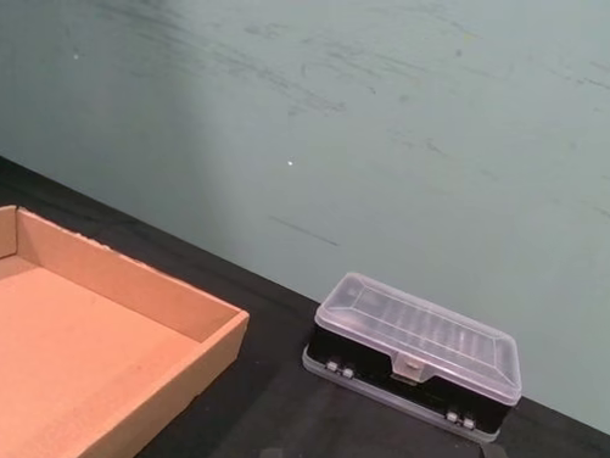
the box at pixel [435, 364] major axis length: 15.3 cm
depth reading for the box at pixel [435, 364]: 33.3 cm
